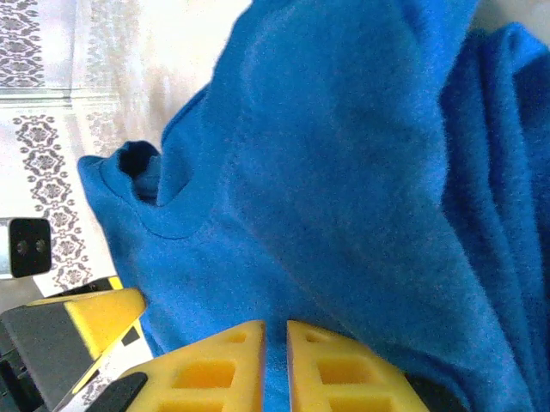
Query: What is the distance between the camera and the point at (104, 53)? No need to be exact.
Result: 35 cm
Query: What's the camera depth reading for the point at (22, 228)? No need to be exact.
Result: 24 cm
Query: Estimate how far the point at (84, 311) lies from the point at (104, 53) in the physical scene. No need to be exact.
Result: 29 cm
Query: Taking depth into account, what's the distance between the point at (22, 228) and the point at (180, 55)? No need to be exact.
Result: 17 cm
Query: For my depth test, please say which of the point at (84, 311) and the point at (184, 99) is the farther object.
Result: the point at (184, 99)
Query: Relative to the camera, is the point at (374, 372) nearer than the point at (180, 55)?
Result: yes
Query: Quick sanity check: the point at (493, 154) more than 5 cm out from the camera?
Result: yes
